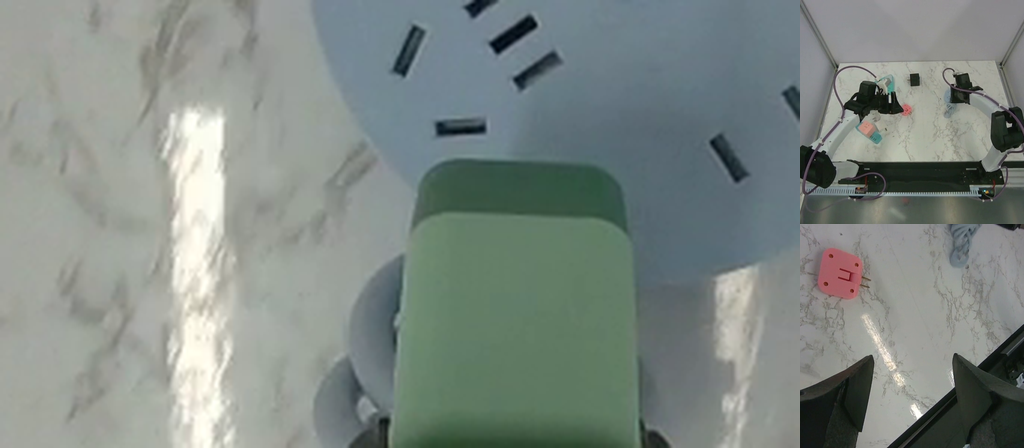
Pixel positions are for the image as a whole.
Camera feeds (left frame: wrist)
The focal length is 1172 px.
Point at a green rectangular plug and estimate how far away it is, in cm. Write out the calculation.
Location: (518, 398)
Edge pixels: (395, 397), (637, 397)
Size in the image = 637 - 395 = 242 px
Real size ~ 2.6 cm
Depth = focal length * real size / size in the image = 1172 * 2.6 / 242 = 12.6 cm
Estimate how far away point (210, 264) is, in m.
0.215
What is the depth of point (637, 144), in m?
0.190
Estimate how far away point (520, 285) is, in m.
0.134
